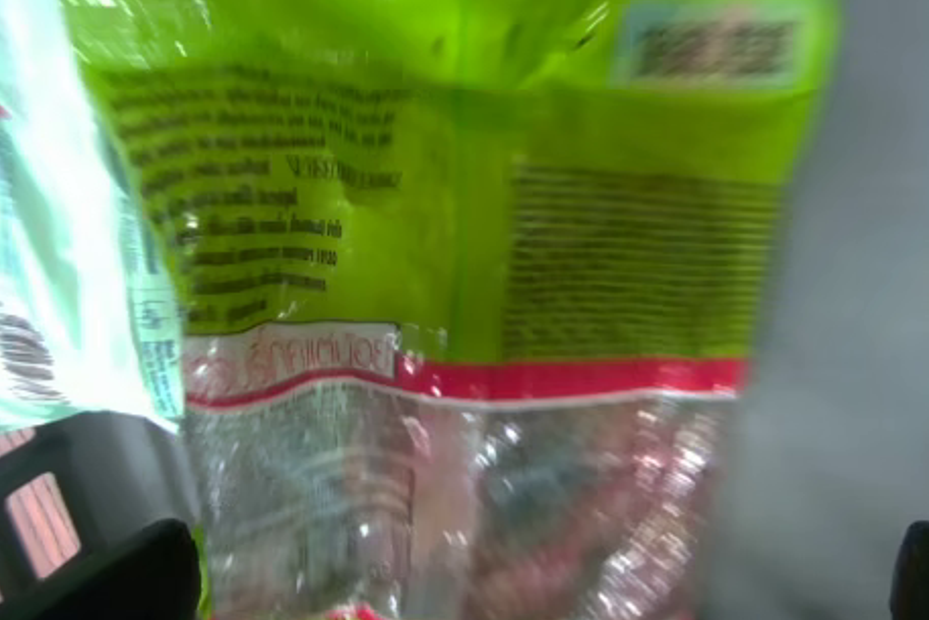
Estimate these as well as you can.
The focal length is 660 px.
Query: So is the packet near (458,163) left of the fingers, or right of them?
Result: Left
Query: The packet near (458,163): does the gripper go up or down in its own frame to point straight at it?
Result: Up
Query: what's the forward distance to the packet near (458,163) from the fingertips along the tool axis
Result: 3.1 inches
